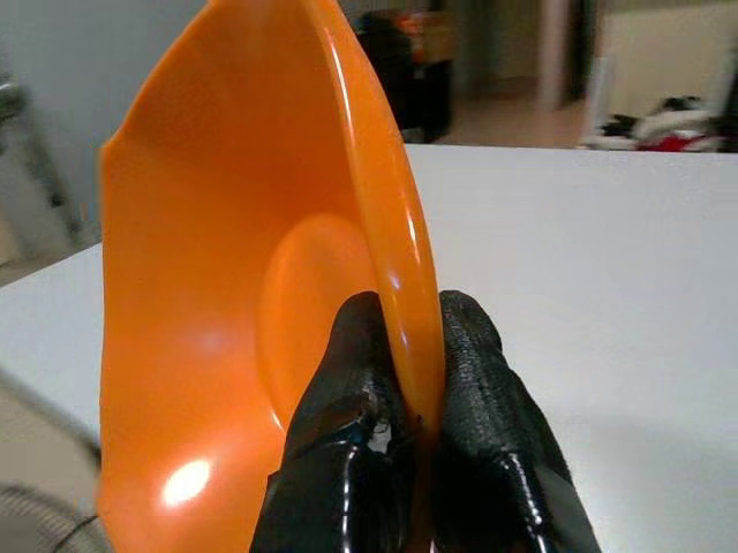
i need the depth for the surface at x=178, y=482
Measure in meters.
Maybe 0.185 m.
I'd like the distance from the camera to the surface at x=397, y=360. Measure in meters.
Its depth is about 0.064 m.
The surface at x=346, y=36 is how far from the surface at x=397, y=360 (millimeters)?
Best guess: 54 mm.
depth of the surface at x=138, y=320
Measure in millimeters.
It's about 193 mm away.
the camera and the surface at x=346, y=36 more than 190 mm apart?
no
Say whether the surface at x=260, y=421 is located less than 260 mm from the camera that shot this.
yes
